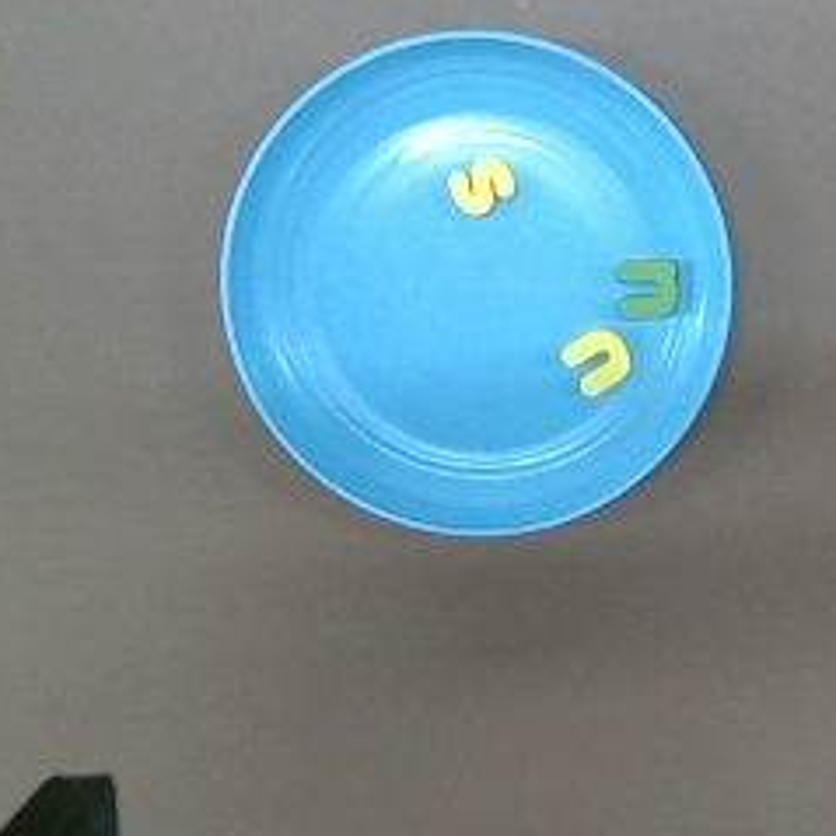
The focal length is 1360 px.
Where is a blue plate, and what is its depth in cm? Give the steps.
Location: (477, 243)
Edges: (222, 283), (729, 283)
Size in pixels = 729 − 222 = 507 px
Actual size ≈ 19.6 cm
Depth = focal length × actual size / size in pixels = 1360 × 19.6 / 507 = 52.6 cm
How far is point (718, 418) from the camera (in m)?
0.56
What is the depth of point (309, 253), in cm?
53.7
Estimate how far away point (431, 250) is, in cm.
53.9
